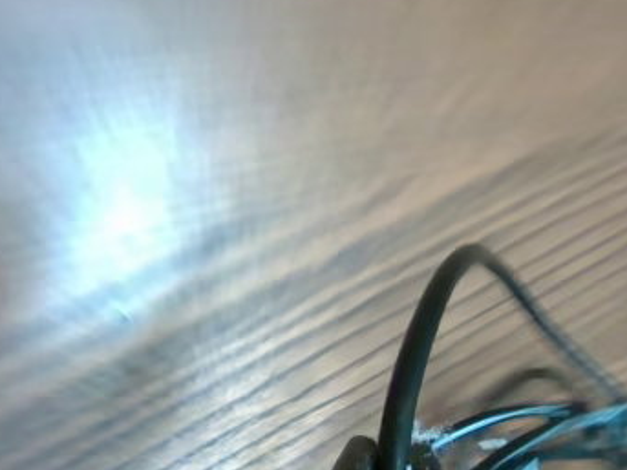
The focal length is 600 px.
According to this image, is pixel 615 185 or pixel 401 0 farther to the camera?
pixel 615 185

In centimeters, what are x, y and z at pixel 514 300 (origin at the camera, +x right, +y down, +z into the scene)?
(8.4, 2.8, 24.0)

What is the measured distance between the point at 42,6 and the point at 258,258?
92 millimetres

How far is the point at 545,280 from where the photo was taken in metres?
0.247

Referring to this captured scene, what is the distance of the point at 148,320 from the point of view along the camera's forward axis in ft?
0.604

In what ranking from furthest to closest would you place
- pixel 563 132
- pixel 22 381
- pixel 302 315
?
pixel 563 132, pixel 302 315, pixel 22 381

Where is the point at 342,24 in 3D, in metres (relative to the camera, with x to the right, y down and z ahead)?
(0.011, -0.073, 0.211)

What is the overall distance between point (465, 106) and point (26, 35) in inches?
5.83

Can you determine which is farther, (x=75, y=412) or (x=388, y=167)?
(x=388, y=167)

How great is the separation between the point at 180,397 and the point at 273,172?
0.251ft

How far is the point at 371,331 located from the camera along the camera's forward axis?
8.40 inches

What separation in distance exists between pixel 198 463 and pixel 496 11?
20.3 centimetres

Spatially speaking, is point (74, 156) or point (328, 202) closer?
point (74, 156)

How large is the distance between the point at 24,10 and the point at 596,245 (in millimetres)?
234

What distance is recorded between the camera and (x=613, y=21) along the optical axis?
26.6cm

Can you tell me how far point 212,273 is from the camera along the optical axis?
0.192 metres

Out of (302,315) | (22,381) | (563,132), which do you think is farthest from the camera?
(563,132)

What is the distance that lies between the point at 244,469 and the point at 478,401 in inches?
3.81

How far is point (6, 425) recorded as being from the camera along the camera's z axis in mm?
170

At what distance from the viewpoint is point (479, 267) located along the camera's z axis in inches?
9.17

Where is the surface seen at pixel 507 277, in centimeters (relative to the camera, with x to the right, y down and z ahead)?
(8.1, 1.7, 23.9)

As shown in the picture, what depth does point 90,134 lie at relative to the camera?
17.9 centimetres

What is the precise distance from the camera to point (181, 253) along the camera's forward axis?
188 mm
